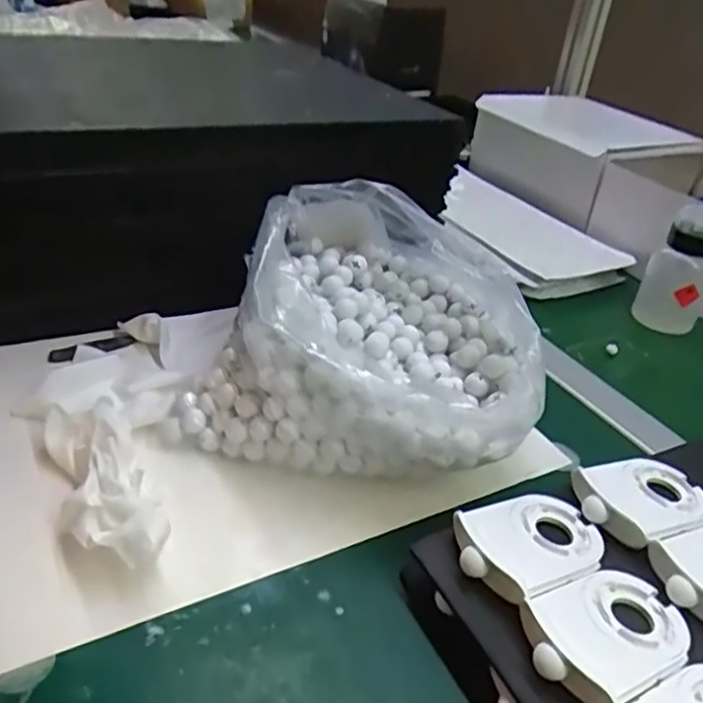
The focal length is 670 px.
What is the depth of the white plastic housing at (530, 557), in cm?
36.3
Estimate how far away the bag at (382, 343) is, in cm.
47.6
